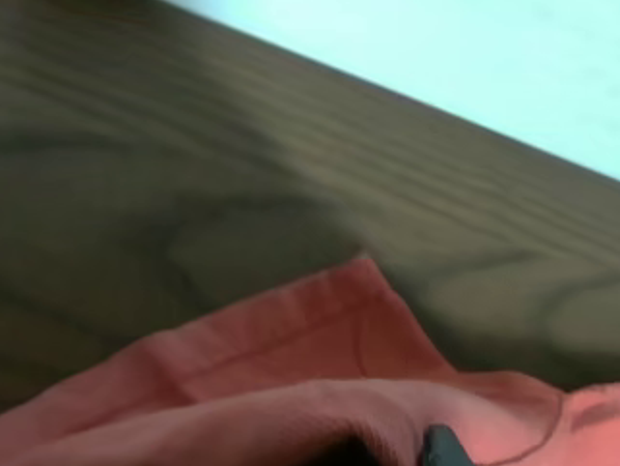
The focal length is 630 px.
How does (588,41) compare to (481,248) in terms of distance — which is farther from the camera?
(481,248)

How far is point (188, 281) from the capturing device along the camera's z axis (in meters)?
0.245

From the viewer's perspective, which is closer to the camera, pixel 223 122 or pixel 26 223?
pixel 26 223

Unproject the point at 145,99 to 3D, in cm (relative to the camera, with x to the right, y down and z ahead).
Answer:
(-6.2, -5.2, 25.6)

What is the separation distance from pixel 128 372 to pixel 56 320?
2.9cm

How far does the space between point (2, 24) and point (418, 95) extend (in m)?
0.182

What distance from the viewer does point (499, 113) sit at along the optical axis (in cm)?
32.7

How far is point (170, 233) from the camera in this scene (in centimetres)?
24.7

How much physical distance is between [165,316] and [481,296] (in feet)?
0.515

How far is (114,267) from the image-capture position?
9.22 inches

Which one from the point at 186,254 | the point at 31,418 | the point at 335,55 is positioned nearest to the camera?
the point at 31,418

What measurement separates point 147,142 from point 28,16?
6.0 centimetres

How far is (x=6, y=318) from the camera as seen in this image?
0.705 feet

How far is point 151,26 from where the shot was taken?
0.265 m

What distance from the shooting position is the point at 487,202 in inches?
12.97

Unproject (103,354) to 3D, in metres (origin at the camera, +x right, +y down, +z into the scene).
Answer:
(-0.069, 0.041, 0.225)

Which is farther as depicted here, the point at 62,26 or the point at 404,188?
the point at 404,188

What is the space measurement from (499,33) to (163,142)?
0.148 m

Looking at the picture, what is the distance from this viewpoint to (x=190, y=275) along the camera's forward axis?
0.246 meters

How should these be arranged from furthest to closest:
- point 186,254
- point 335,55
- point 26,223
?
point 335,55 > point 186,254 > point 26,223

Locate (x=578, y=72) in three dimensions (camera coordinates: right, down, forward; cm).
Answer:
(12.9, -7.7, 28.6)

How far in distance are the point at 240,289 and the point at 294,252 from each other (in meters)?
0.029

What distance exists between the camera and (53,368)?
21.7 centimetres
